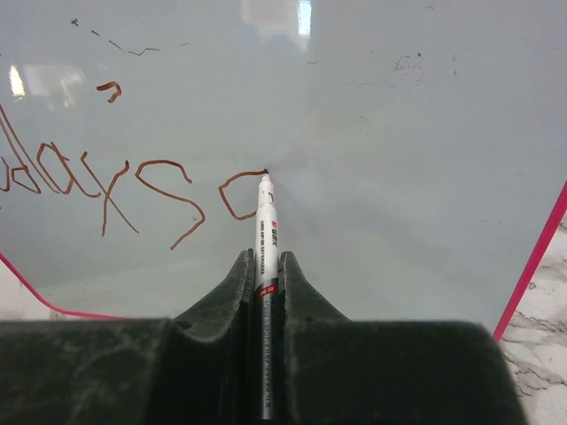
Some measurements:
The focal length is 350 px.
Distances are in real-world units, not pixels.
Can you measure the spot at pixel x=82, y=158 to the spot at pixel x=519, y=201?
0.251 m
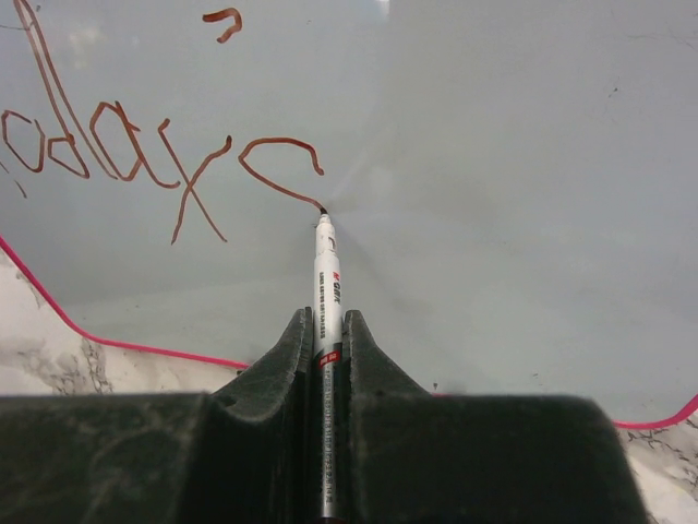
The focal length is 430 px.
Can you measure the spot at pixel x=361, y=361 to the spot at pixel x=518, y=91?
0.105 m
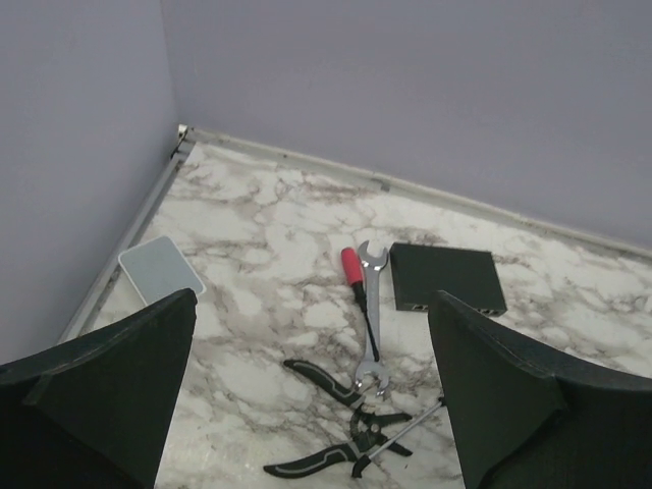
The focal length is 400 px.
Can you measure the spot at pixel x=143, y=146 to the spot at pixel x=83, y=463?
0.564 m
